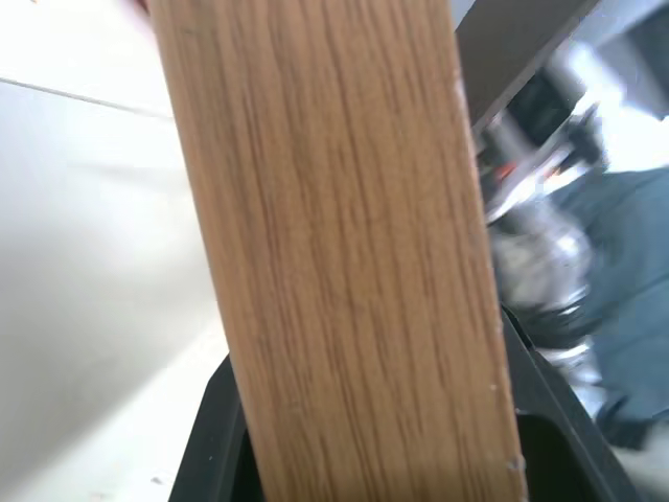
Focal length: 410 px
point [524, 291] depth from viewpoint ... 13.8 inches
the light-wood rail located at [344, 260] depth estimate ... 2.2 inches
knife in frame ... N
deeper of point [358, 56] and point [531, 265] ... point [531, 265]
